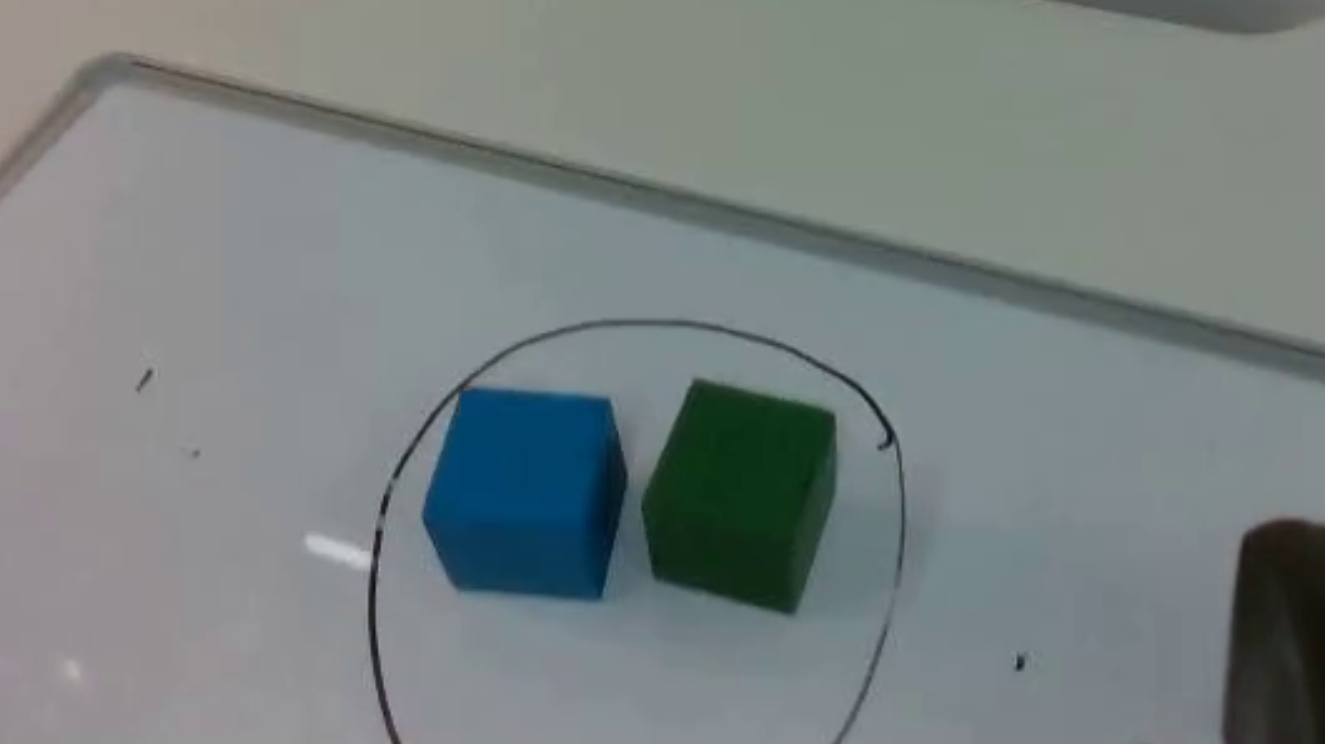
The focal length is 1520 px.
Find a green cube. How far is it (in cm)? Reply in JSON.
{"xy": [740, 494], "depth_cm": 46.5}
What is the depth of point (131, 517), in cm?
52.8
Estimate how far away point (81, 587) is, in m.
0.511
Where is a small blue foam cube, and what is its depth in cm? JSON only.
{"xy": [527, 482], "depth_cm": 47.1}
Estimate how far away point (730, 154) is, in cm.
64.1
